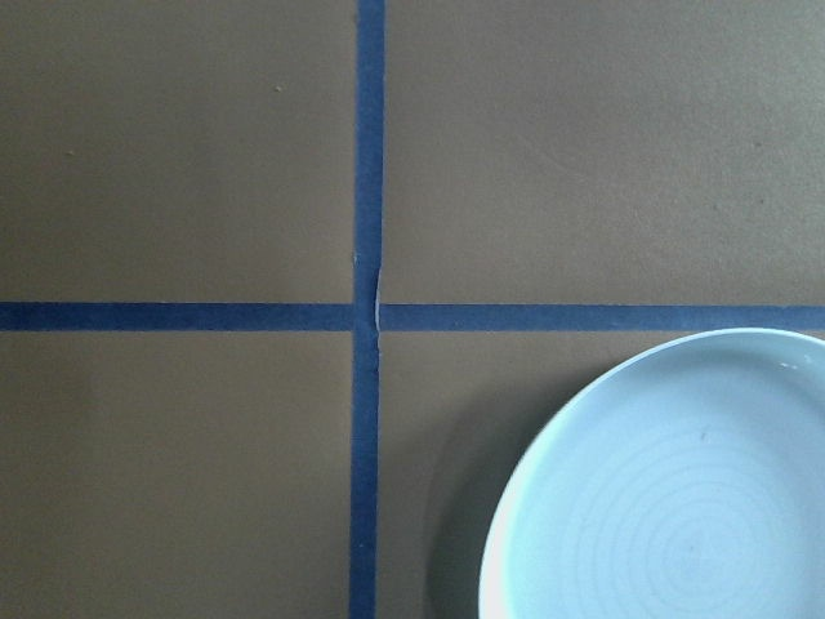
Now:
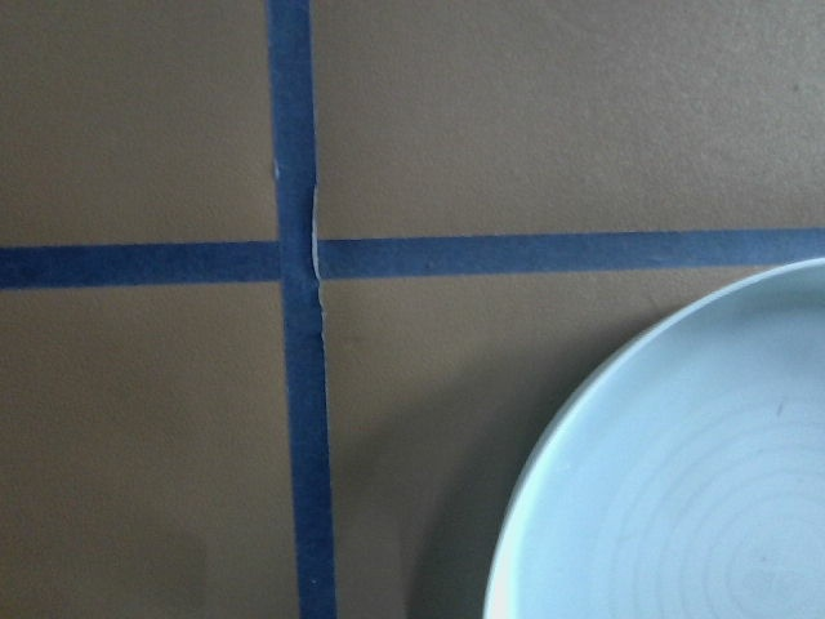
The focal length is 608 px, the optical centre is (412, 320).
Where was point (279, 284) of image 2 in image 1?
[351, 333]
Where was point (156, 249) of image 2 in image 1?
[271, 307]
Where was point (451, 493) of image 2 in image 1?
[464, 484]
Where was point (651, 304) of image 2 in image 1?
[610, 356]
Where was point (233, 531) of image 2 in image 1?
[310, 504]
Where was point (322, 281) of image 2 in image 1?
[381, 332]
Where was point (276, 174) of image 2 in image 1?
[354, 259]
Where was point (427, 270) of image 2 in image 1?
[452, 326]
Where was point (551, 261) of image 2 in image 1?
[539, 323]
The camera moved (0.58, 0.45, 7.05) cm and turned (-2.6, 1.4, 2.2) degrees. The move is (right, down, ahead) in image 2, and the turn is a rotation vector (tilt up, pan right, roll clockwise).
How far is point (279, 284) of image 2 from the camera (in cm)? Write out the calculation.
Same point in image 1: (351, 333)
Lens distortion: small
Corrected for the turn = (351, 333) rotated by (2.6, -1.4, -2.2) degrees = (336, 308)
Shift in x = 336 − 279 = 57 px
Pixels from centre = 336 − 412 = -76 px
Depth = (focal length × move right − pixels from centre × move ahead) / shift = (608 × 0.58 − (-76) × 7.05) / 57 = (352.64 − (-535.8)) / 57 = 888.44 / 57 = 15.6 cm
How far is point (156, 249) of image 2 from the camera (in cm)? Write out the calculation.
Same point in image 1: (271, 307)
Lens distortion: small
Corrected for the turn = (271, 307) rotated by (2.6, -1.4, -2.2) degrees = (254, 285)
Shift in x = 254 − 156 = 98 px
Pixels from centre = 254 − 412 = -158 px
Depth = (focal length × move right − pixels from centre × move ahead) / shift = (608 × 0.58 − (-158) × 7.05) / 98 = (352.64 − (-1113.9)) / 98 = 1466.54 / 98 = 15.0 cm
